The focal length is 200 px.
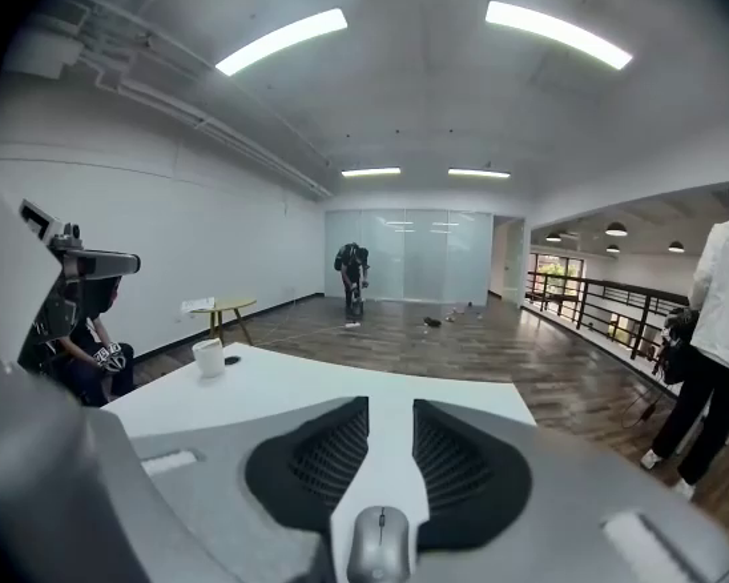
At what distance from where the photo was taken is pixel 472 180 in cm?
374.2

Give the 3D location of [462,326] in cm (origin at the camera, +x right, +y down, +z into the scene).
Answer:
(146.0, 52.3, 276.4)

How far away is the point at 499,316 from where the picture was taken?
3247mm

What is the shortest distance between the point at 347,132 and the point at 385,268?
2.858 meters

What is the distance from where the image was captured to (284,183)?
11.738 ft

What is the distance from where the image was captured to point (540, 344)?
1947 millimetres

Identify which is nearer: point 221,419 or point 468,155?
point 221,419

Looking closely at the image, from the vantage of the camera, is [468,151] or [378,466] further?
[468,151]

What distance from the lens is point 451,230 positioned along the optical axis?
4.058 m

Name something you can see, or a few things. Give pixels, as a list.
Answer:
- mouse (379, 553)

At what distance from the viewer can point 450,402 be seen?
340mm

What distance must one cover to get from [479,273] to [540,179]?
2511mm

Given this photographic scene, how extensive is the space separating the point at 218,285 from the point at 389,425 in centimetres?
313.5

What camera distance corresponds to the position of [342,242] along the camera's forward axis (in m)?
4.755

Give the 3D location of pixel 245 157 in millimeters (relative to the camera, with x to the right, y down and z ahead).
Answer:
(-1882, -2064, 2685)

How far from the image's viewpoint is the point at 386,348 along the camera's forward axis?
2.179 meters

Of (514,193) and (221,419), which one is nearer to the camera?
(221,419)

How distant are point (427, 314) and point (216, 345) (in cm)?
337.6
